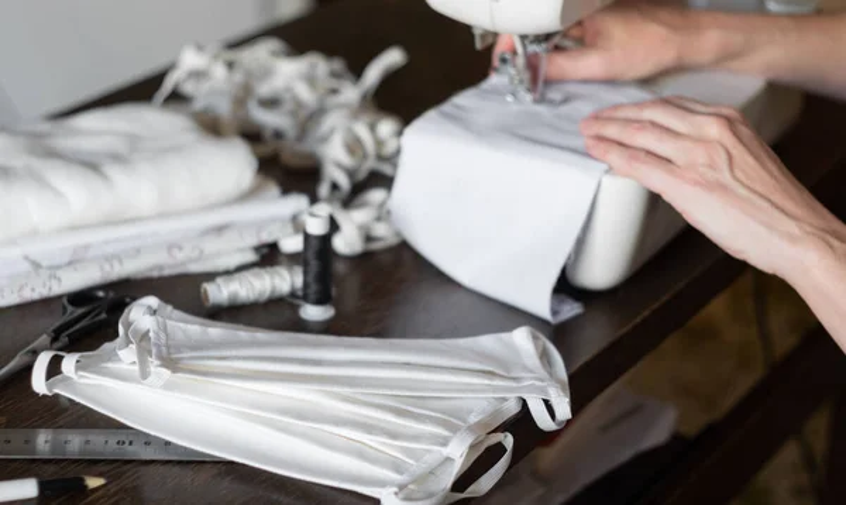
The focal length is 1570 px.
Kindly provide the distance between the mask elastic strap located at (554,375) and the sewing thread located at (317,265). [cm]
Close to 17.0 centimeters.

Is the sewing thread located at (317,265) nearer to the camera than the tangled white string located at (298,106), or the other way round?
It looks like the sewing thread is nearer.

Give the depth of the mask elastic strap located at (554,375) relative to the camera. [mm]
Roughly 979 millimeters.

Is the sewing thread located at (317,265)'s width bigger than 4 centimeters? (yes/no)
no

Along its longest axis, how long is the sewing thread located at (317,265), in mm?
Estimated 75 millimeters.

